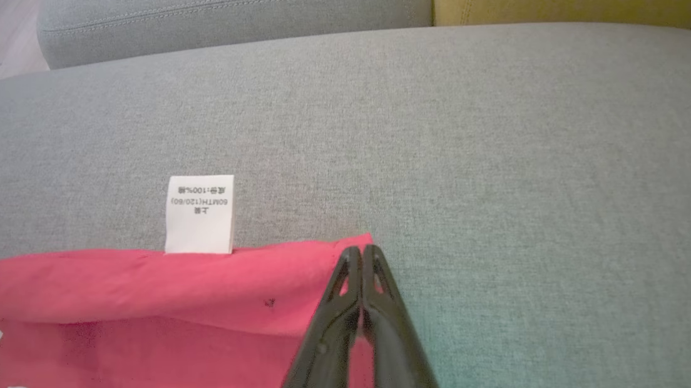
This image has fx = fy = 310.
- Which is closest to the camera between the point at [491, 347] and the point at [92, 197]?
- Between the point at [92, 197] and the point at [491, 347], the nearer to the camera turns out to be the point at [491, 347].
- Which is closest to the camera between the point at [298, 10] and the point at [248, 192]?
- Between the point at [248, 192] and the point at [298, 10], the nearer to the camera turns out to be the point at [248, 192].
- I'd like the distance from the camera to the point at [364, 219].
- The camera sees the point at [364, 219] at a depth of 182 millimetres.
